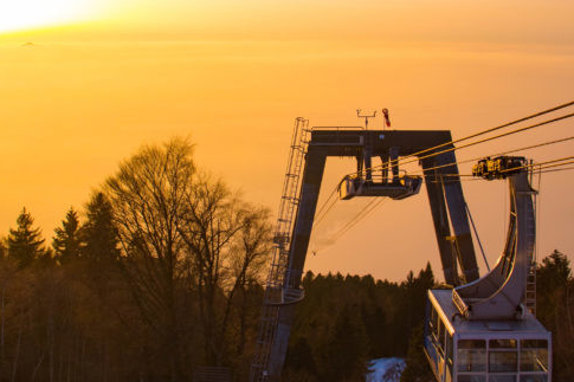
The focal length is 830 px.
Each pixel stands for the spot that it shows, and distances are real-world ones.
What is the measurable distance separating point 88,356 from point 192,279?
85.4ft

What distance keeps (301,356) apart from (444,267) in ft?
171

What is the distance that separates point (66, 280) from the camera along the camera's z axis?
202ft

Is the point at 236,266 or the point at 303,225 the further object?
the point at 236,266

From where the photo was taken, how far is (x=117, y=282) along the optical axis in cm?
4939

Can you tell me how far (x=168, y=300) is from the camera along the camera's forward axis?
46.5 meters

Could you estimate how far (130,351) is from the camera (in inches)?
2113

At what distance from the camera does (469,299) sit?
23.7 m

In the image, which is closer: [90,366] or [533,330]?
[533,330]

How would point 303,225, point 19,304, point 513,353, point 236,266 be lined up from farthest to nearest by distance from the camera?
point 19,304 → point 236,266 → point 303,225 → point 513,353

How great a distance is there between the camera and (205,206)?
46282 millimetres

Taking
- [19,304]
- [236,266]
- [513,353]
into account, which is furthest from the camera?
[19,304]

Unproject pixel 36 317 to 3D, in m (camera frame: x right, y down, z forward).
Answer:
(-18.53, 9.36, 61.63)

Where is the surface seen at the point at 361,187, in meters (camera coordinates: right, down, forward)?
(2.48, -0.11, 27.65)

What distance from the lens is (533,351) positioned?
22.7 m

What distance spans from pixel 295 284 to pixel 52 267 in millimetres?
45067

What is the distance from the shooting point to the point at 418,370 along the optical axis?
77.2 metres

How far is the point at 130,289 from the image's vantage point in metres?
47.4

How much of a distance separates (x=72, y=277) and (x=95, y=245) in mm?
3343

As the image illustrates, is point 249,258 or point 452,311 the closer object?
point 452,311

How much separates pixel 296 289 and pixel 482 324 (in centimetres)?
680

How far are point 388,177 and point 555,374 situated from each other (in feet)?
107

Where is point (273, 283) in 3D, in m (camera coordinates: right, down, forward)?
(-0.43, 3.10, 27.92)
